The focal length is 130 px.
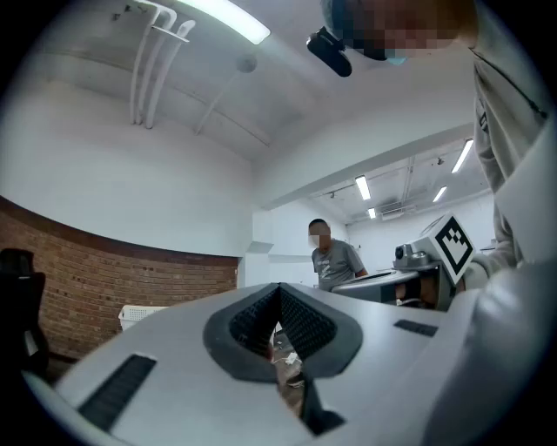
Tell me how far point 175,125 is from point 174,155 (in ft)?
1.694

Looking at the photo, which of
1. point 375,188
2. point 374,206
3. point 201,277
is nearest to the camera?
point 201,277

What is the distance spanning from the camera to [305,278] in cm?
293.6

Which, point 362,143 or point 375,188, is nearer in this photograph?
point 362,143

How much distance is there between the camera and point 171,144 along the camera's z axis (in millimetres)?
1236

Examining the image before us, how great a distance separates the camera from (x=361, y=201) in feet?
13.360

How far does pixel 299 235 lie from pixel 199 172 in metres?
2.237

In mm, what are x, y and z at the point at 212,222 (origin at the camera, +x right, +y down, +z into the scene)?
(-794, 31, 1514)

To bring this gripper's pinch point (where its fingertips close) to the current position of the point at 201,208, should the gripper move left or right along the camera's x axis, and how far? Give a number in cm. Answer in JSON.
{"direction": "left", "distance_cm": 91.7}

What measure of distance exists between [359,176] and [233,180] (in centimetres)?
238.1

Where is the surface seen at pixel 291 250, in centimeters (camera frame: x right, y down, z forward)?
(26.1, 59.2, 251.0)

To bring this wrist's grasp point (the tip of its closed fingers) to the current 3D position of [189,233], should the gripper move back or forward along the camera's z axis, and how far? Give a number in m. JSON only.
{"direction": "forward", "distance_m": 1.165}

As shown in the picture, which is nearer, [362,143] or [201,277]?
[362,143]

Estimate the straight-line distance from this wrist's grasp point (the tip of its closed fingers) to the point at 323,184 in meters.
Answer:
1.442

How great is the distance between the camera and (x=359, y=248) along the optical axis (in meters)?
5.315

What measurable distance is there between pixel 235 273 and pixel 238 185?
50.70 inches

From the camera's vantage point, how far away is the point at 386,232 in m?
4.681

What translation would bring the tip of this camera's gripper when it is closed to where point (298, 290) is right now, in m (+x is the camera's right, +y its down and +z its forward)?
(0.007, 0.000, -0.018)

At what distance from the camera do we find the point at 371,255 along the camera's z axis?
4932 millimetres

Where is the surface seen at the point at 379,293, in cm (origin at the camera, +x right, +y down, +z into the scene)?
(10.3, 7.4, 10.4)

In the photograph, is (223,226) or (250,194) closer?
(223,226)

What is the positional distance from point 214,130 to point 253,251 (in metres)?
1.870

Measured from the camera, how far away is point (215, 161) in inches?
67.43

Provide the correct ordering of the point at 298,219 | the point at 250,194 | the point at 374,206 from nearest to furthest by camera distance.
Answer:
the point at 250,194, the point at 298,219, the point at 374,206

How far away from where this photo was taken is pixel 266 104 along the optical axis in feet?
4.781

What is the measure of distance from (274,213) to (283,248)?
2.166ft

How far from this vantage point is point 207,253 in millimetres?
1379
